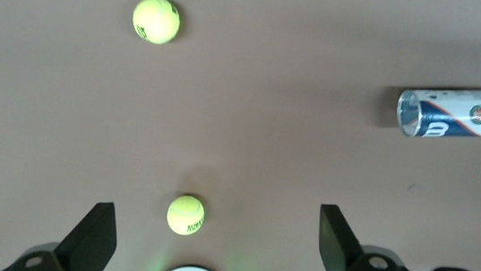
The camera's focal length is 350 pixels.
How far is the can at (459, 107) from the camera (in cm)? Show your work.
Physical size ≈ 7.0 cm
Edges: (459, 91), (459, 135)
Size in pixels = 135 - 91 = 44 px
Depth = focal length · physical size / size in pixels = 350 · 7.0 / 44 = 55.7 cm
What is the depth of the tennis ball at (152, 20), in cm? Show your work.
Physical size ≈ 6.9 cm
Edges: (133, 20), (179, 20)
Size in pixels = 179 - 133 = 46 px
Depth = focal length · physical size / size in pixels = 350 · 6.9 / 46 = 52.5 cm
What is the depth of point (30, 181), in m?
0.667
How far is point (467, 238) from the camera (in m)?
0.683
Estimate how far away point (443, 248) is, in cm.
69.3
